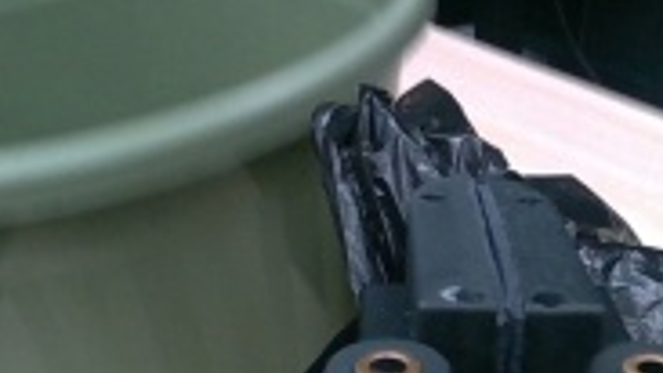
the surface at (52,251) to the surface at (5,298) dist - 1.8 cm
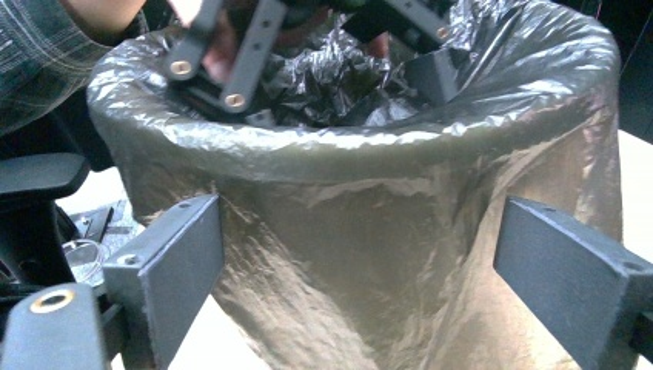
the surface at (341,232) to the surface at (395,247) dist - 1.5 cm
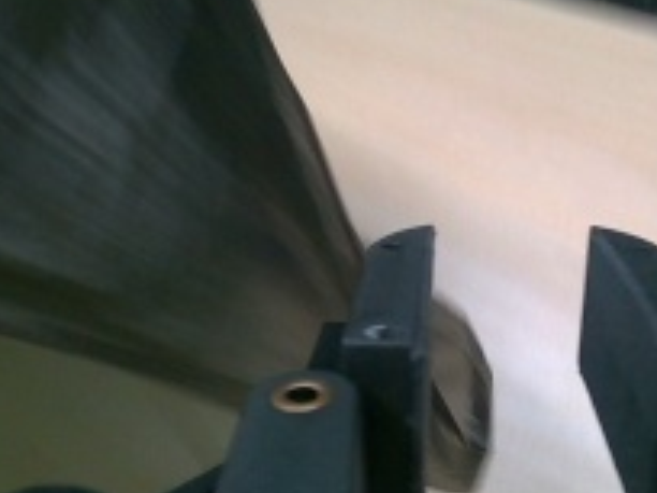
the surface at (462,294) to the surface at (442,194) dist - 6.3 cm
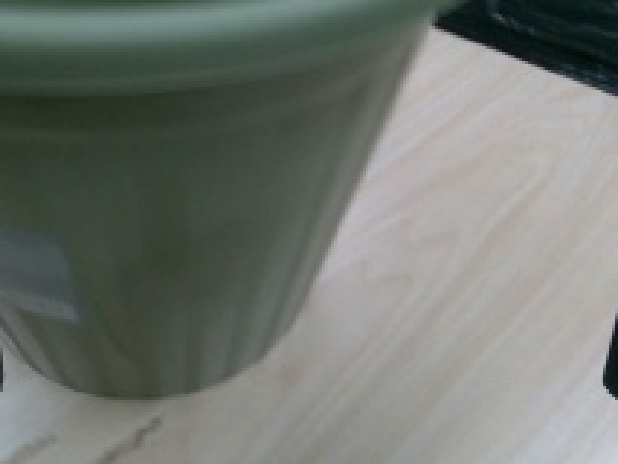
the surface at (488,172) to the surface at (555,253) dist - 6.0 cm
